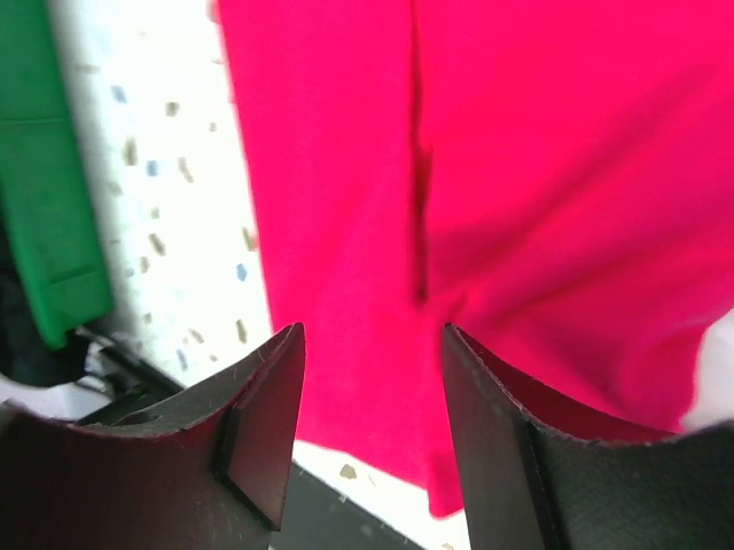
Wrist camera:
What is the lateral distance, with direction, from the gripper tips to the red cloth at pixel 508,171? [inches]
I'd say 1.9 inches to the right.
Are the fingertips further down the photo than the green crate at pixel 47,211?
Yes.
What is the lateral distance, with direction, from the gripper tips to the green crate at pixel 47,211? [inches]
I'd say 9.8 inches to the left.
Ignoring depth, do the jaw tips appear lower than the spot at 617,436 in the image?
No.
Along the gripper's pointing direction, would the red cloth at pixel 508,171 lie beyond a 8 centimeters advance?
No.
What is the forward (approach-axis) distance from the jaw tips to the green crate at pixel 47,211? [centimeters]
Approximately 17.6 centimeters.
